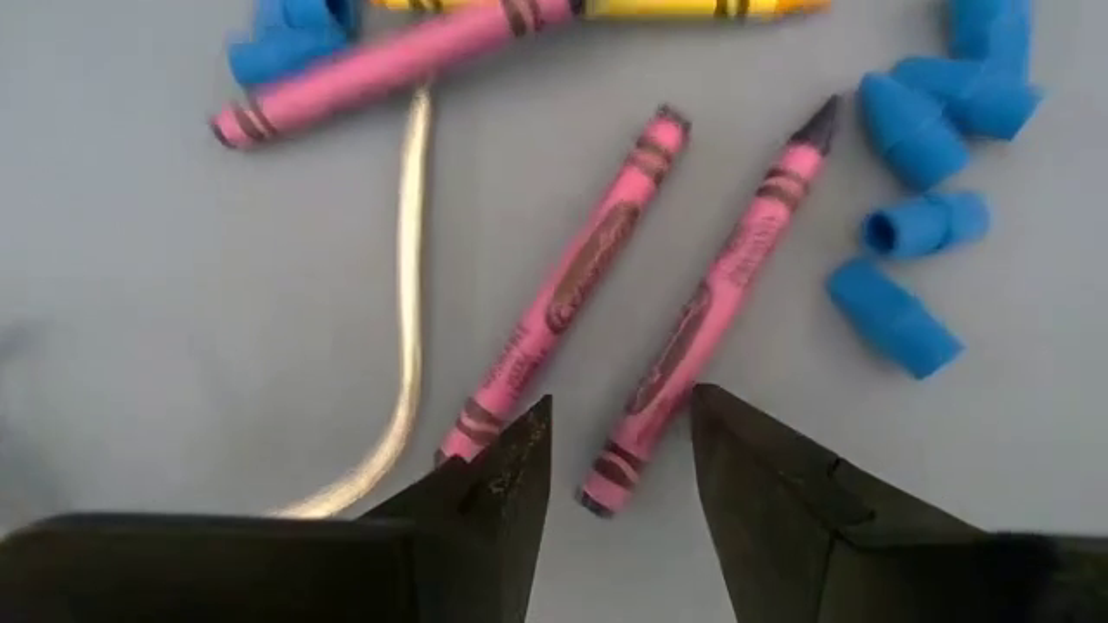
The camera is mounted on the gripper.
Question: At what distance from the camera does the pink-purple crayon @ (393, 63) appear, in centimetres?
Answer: 11.0

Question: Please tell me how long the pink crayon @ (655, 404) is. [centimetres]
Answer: 9.2

